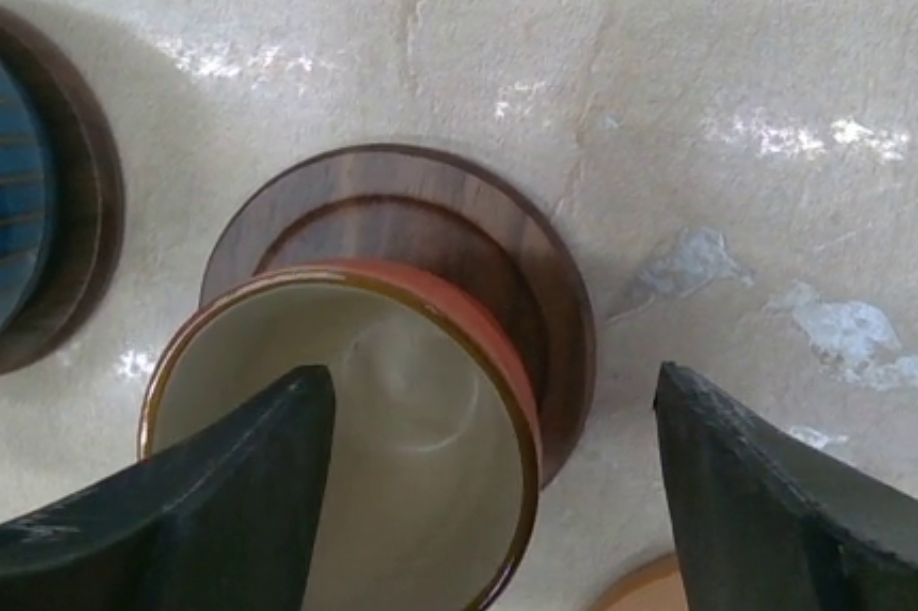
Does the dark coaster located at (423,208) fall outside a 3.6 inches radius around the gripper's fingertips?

No

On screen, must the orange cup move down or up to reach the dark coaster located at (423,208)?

Up

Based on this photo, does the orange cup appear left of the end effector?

Yes

